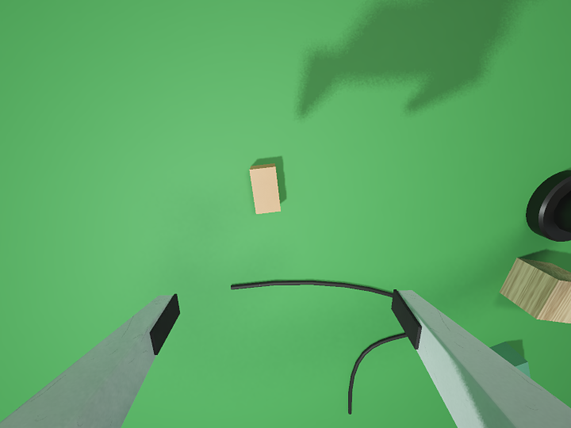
Input: Could you figure out which of the cube at pixel (539, 289) and the block at pixel (265, 188) is farther away? Answer in JSON.
Output: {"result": "cube"}
Input: distance camera the spot at (555, 270)
I need it in cm. No need to be exact. Answer in JSON.
Output: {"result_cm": 35}
Input: What depth would a depth sensor at the camera report for the spot at (33, 187), in cm? No need to be exact. Answer in JSON.
Output: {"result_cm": 29}
